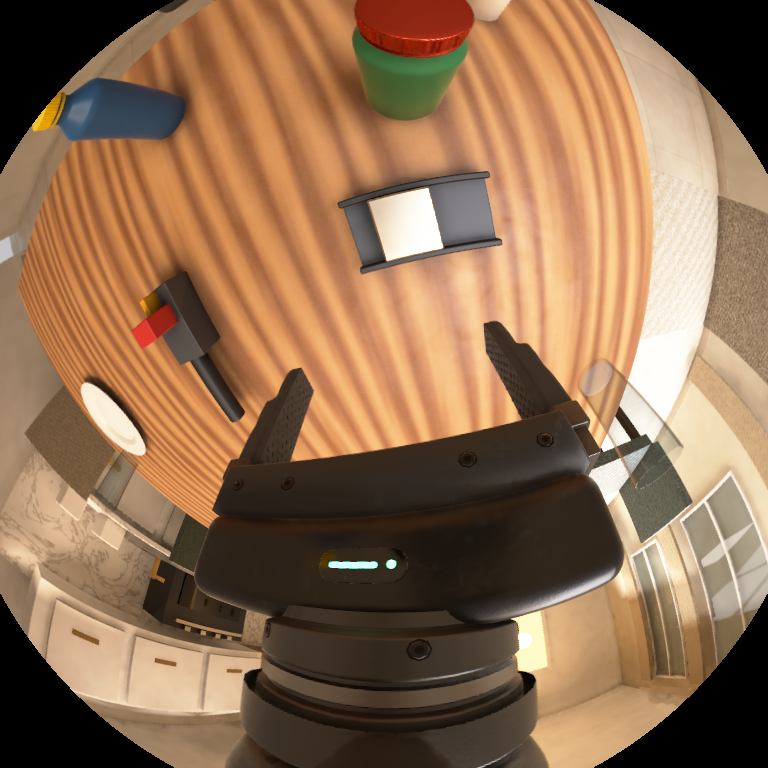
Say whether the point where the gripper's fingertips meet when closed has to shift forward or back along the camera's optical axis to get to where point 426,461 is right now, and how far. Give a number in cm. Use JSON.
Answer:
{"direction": "back", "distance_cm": 9.0}

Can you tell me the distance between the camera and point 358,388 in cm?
35.4

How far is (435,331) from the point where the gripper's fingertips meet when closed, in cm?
16.3

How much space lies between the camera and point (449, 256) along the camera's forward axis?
24.5 centimetres

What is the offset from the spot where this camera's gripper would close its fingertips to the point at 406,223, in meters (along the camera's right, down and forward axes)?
(0.015, -0.124, 0.045)

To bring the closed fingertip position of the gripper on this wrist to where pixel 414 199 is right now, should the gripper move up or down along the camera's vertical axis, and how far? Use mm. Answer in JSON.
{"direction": "up", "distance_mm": 142}

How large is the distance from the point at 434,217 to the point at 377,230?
5.1 centimetres

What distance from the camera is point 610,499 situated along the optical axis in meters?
2.503

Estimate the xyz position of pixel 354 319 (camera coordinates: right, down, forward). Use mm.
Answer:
(-34, -73, 293)

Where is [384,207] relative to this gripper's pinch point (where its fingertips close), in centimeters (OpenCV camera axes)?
(-0.4, -13.6, 3.6)

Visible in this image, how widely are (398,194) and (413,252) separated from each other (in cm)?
5.5

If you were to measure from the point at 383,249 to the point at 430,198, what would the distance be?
0.207ft

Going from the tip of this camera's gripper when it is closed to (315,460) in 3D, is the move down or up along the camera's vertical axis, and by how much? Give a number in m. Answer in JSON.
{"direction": "down", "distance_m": 0.038}

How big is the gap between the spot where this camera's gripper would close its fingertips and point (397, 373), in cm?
18.4

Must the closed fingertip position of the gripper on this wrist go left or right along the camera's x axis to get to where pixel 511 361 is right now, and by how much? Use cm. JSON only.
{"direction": "right", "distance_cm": 5.0}

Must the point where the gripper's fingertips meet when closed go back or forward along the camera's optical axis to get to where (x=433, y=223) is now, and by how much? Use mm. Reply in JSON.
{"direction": "forward", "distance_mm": 44}

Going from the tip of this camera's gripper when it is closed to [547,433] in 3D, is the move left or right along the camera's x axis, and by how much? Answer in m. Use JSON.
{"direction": "right", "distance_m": 0.037}

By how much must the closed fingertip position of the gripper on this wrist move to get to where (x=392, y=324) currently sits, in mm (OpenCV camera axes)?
(5, -53, 142)

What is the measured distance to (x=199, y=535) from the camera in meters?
1.454

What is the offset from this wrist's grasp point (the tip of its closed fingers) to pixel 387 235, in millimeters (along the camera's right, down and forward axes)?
(-2, -115, 52)
